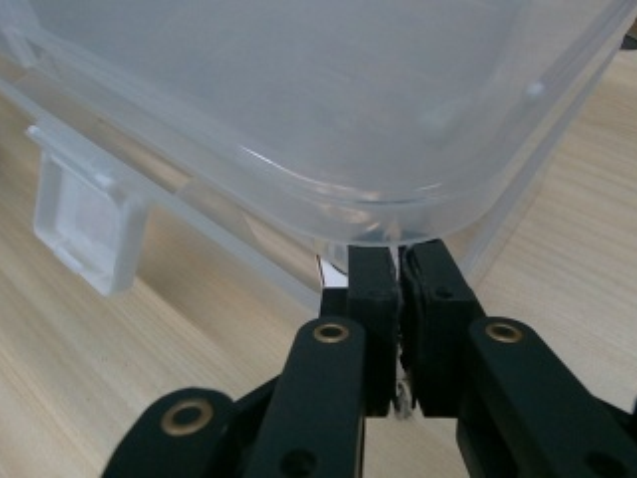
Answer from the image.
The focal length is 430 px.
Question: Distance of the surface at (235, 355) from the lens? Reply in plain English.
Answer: The image puts the surface at (235, 355) at a depth of 0.233 m.

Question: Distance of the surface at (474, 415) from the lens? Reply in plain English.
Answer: The image puts the surface at (474, 415) at a depth of 0.074 m.

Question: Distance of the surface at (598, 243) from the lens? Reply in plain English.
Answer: The image puts the surface at (598, 243) at a depth of 0.228 m.

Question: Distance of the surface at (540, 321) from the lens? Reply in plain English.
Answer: The image puts the surface at (540, 321) at a depth of 0.212 m.

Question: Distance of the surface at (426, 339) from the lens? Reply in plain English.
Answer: The image puts the surface at (426, 339) at a depth of 0.079 m.

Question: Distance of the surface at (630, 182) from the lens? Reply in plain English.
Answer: The image puts the surface at (630, 182) at a depth of 0.244 m.

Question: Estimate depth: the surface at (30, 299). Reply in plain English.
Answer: From the lens, the surface at (30, 299) is about 0.277 m away.

